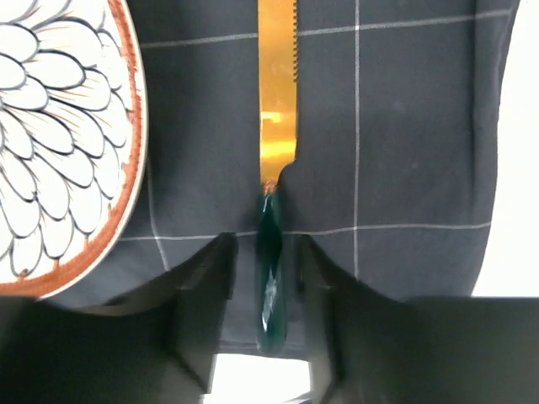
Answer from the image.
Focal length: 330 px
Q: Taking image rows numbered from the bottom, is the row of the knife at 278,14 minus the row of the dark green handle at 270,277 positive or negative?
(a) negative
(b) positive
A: b
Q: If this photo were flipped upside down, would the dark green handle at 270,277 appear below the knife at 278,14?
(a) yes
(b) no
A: b
